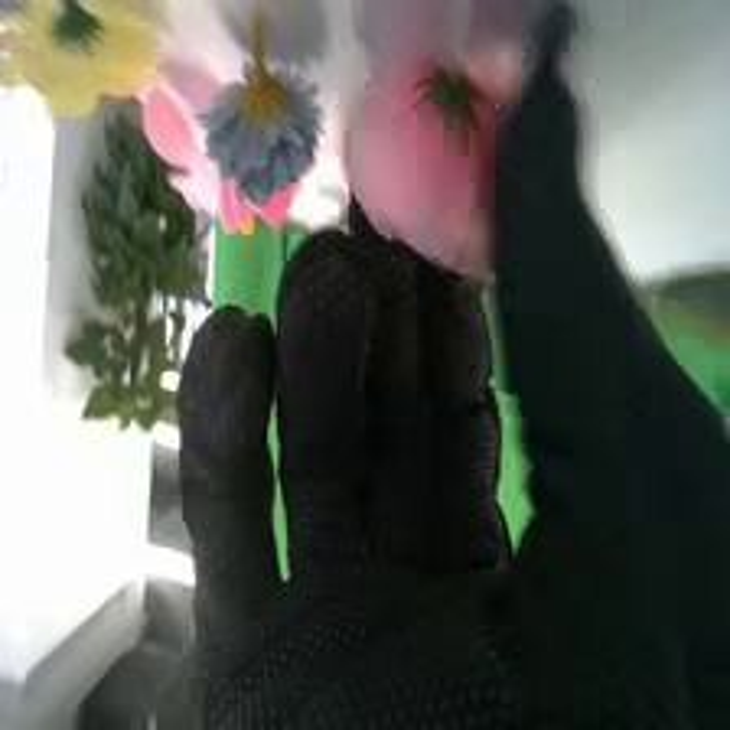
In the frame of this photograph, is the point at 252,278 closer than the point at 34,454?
Yes

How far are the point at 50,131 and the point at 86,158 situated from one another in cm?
21.8

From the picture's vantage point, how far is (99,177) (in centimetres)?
259.0

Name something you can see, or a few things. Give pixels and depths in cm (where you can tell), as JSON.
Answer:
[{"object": "pink flower", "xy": [415, 171]}, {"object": "leaves", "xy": [138, 219], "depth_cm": 251.9}]

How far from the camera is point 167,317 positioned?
2836 mm

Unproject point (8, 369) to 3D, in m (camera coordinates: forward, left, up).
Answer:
(2.271, 2.238, -0.026)

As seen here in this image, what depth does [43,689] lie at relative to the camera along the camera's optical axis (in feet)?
8.866

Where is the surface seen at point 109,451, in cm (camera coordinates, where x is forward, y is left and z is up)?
(299.1, 212.4, -41.0)

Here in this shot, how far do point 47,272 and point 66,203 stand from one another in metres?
0.283

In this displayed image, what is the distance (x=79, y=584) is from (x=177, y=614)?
1038mm

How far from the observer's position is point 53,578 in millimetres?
2687

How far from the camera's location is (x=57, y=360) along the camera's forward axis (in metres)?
2.498

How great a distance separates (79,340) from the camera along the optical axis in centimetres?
258.9

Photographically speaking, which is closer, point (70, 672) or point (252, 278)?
point (252, 278)

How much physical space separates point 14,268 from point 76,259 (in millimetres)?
336

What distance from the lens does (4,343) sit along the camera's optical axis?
88.32 inches

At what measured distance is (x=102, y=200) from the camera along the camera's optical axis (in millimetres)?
2552

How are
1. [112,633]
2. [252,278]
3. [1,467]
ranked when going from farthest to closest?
[112,633] → [1,467] → [252,278]
